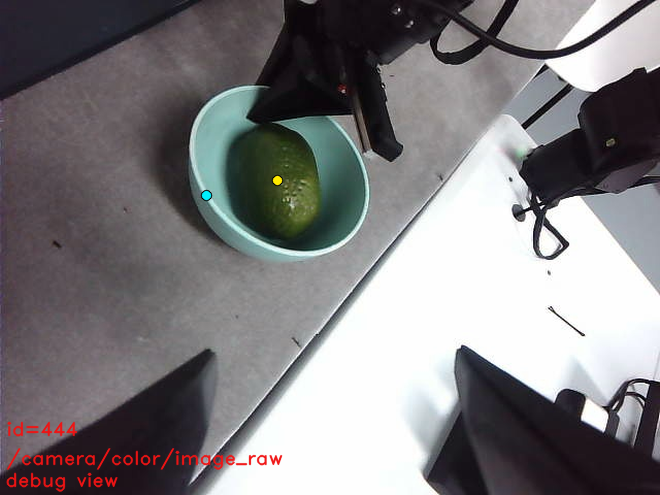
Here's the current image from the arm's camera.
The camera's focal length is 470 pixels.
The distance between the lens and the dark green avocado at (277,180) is 0.294 m.
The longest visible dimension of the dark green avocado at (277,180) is 0.078 m.
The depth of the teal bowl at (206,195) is 0.267 m.
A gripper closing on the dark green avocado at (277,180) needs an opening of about 0.052 m.
